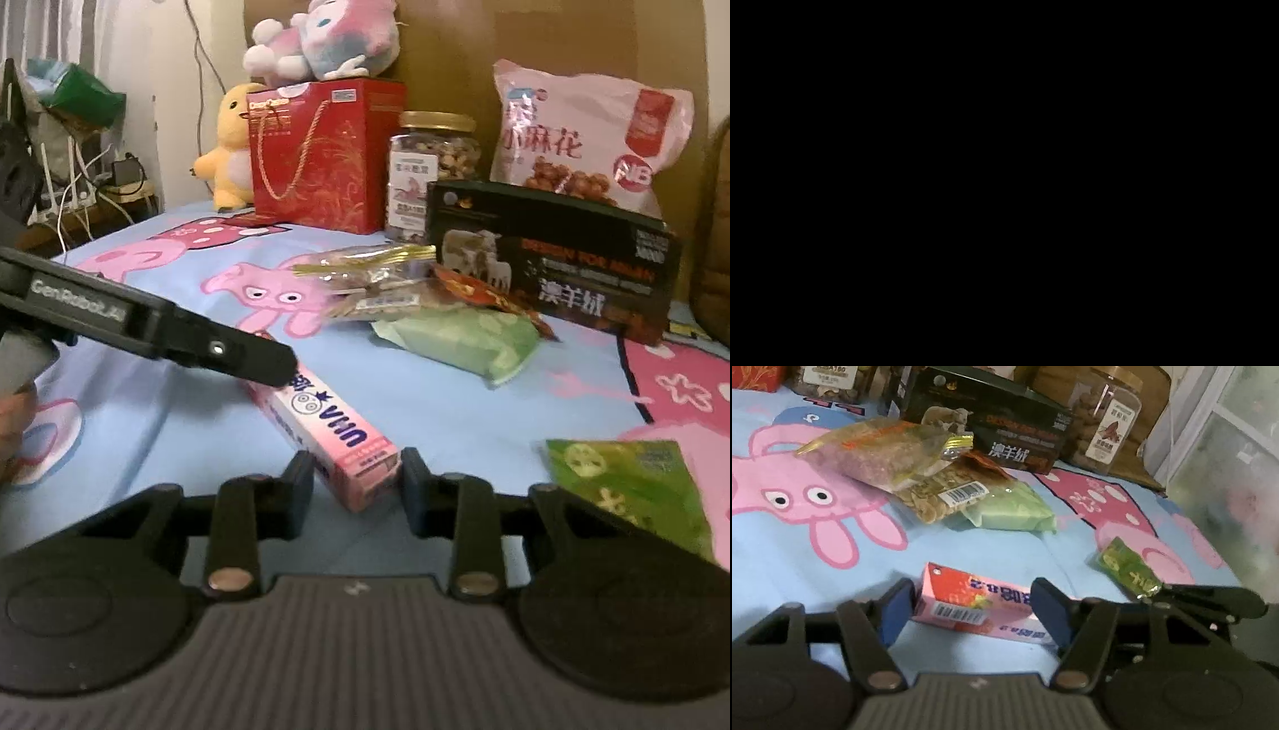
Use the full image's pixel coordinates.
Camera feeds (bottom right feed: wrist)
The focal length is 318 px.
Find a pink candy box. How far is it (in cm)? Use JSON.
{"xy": [970, 603], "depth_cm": 14.2}
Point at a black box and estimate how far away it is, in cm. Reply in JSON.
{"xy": [983, 418], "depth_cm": 30.0}
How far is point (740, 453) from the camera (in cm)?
18.4
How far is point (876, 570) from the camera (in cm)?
16.4
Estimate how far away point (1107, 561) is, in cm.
25.2
